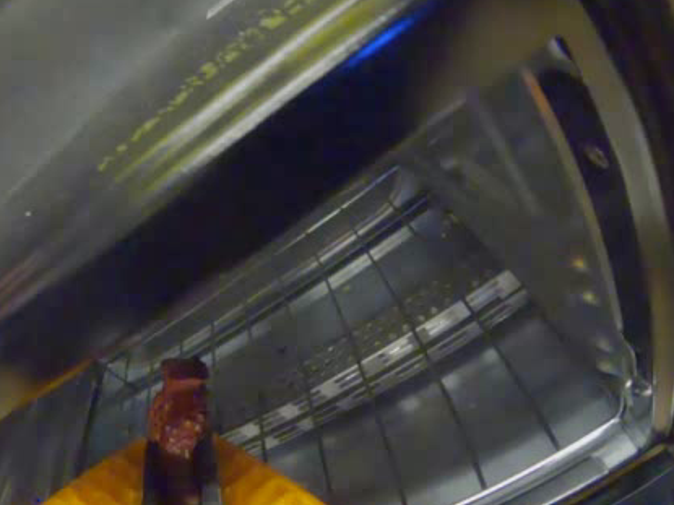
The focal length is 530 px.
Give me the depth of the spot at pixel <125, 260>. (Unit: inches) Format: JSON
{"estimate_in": 2.4}

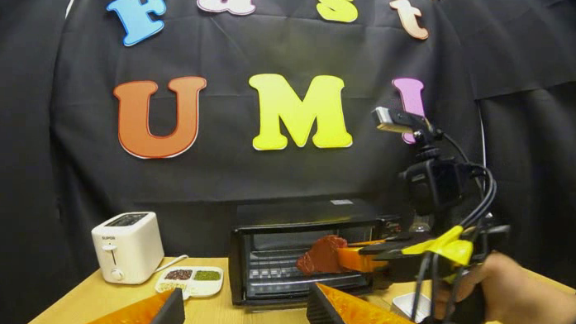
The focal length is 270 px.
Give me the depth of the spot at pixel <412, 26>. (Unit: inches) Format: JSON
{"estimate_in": 37.4}

